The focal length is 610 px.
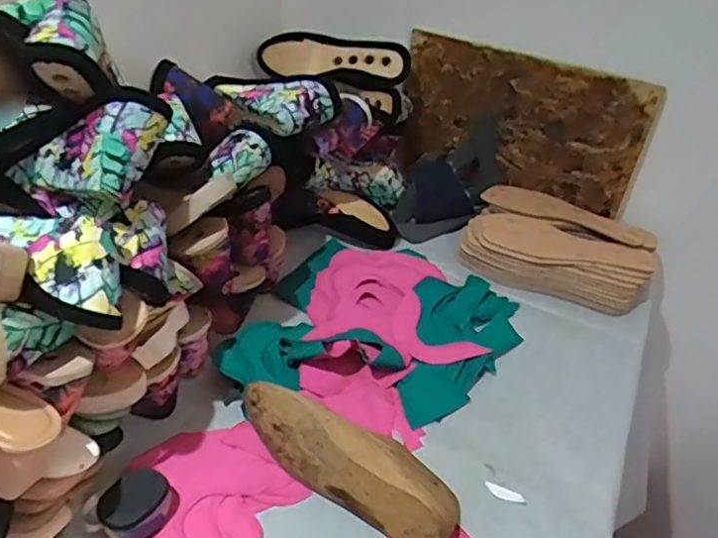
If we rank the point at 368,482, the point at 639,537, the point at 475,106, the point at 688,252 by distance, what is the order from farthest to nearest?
the point at 639,537
the point at 688,252
the point at 475,106
the point at 368,482

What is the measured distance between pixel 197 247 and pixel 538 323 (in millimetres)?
454

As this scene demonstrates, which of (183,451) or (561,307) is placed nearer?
(183,451)

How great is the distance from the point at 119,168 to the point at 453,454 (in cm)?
43.3

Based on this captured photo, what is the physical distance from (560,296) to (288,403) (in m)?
0.44

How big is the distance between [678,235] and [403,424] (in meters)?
0.65

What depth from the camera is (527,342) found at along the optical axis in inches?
30.80

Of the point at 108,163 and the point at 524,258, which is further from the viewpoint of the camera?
the point at 524,258

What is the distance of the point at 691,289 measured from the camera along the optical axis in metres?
1.15

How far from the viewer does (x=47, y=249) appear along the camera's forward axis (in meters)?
0.51

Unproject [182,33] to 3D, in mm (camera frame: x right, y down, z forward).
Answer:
(-340, -455, 1185)

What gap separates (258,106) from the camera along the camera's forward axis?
0.78 m

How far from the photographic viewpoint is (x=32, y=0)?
1.847 feet

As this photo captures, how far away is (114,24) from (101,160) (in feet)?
2.68

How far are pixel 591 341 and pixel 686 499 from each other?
750 millimetres

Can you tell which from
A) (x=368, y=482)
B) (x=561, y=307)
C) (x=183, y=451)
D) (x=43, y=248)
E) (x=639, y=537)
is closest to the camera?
(x=43, y=248)

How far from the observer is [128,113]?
1.738ft

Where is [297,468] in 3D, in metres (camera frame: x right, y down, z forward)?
(-0.061, 0.198, 0.614)

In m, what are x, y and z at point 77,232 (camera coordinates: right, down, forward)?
(-0.229, -0.030, 0.504)

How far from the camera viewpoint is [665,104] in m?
0.82

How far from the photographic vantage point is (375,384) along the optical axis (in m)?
0.70

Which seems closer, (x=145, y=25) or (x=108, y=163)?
(x=108, y=163)

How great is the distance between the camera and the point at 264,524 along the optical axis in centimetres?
58.1
